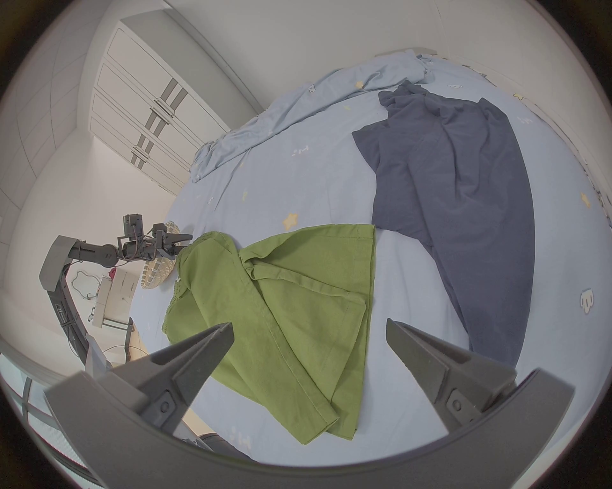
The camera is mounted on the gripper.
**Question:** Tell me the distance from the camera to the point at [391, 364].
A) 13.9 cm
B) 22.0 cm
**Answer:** A

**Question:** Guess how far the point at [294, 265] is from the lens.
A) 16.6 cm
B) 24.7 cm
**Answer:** B

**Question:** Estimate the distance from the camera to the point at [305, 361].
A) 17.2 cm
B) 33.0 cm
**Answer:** A

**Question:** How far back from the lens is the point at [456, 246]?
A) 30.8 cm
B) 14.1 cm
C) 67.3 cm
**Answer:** B

